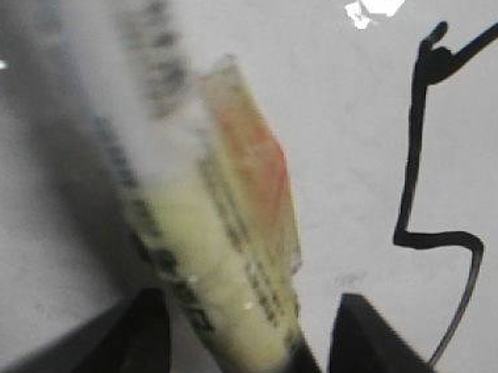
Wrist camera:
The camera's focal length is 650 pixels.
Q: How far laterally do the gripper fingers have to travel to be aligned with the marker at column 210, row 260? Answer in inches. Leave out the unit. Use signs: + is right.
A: -0.2
